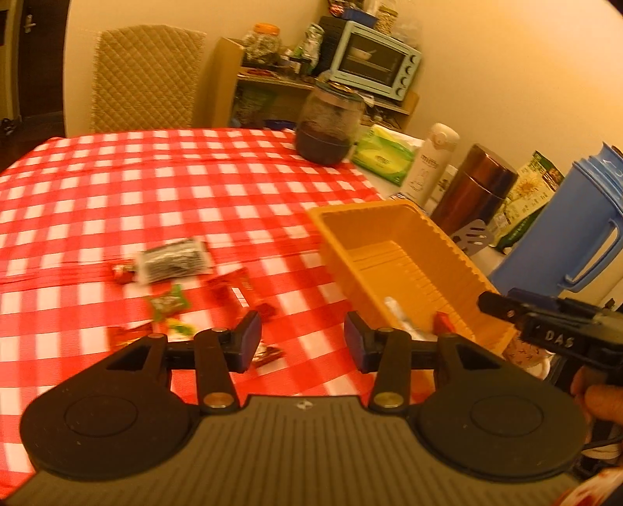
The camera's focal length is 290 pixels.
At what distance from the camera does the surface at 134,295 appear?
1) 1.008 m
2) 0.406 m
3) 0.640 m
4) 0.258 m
4
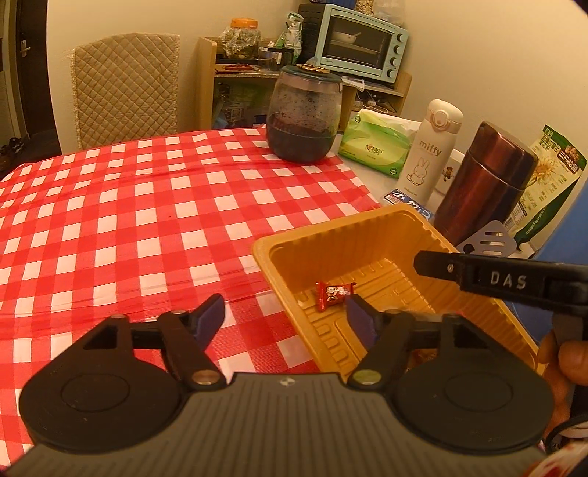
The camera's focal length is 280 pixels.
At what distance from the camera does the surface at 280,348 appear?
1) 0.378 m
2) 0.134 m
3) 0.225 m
3
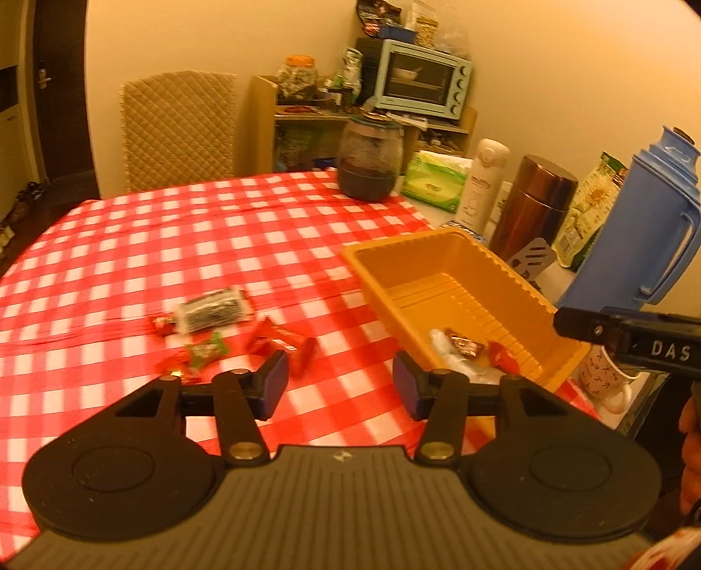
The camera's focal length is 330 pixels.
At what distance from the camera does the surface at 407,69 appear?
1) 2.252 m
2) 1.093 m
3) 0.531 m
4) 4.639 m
2
